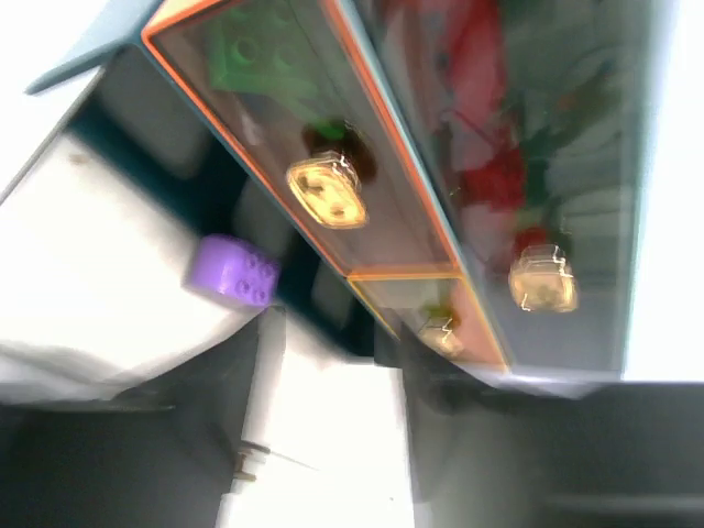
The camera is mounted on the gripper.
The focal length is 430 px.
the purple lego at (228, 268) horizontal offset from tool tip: 2.6 in left
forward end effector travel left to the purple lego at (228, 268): 3.3 in
